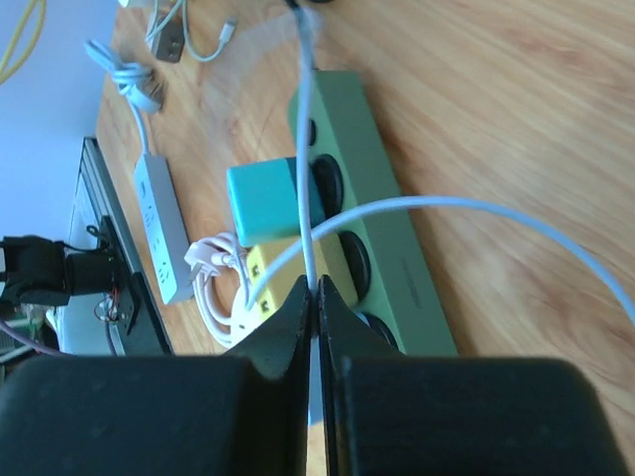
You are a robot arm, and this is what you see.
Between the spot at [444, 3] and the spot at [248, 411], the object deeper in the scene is the spot at [444, 3].
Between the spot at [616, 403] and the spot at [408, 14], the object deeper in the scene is the spot at [408, 14].
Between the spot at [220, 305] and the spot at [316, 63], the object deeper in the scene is the spot at [220, 305].
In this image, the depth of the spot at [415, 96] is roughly 0.21 meters.
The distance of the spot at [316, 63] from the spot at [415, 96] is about 0.09 meters.
